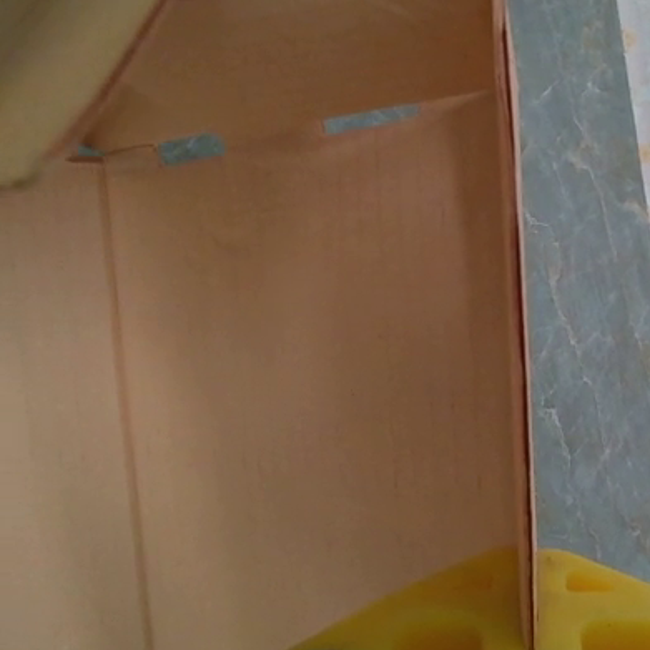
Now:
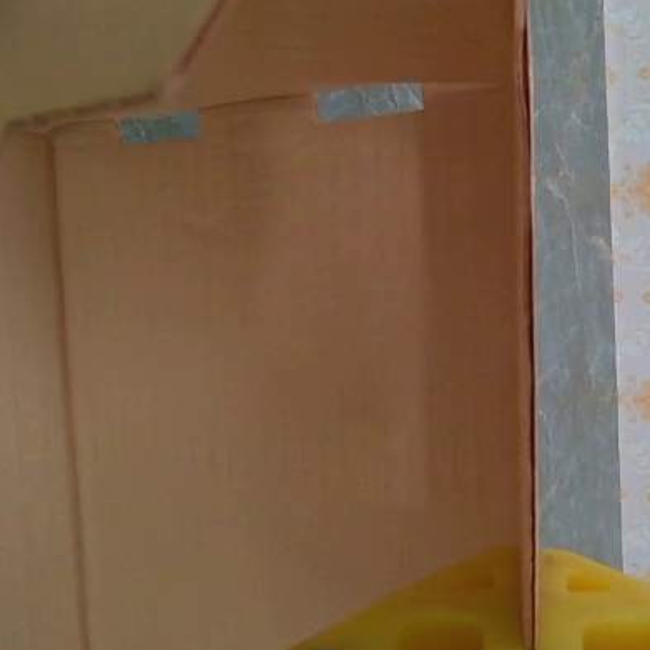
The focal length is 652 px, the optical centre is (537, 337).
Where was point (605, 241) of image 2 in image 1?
[640, 205]
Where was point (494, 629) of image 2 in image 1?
on the gripper
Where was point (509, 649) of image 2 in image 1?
on the gripper
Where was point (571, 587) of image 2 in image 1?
on the gripper
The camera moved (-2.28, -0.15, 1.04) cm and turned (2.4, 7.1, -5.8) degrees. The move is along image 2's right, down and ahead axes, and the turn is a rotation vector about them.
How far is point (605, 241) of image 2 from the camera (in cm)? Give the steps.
Match in image 1: (640, 205)
Lens distortion: small
Without the rotation = (640, 205) rotated by (-2.4, -7.1, 5.8) degrees = (569, 241)
Shift in x = 569 - 605 = -36 px
Pixels from centre = 569 - 537 = 32 px
Depth = (focal length * move right - pixels from centre * move ahead) / shift = (652 * (-2.28) - 32 * 1.04) / (-36) = (-1486.56 - 33.28) / (-36) = -1519.84 / (-36) = 42.2 cm
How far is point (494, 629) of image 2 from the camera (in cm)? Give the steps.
Match in image 1: it moves with the camera, so can't triangulate
Depth by eye ≈ 7.0 cm
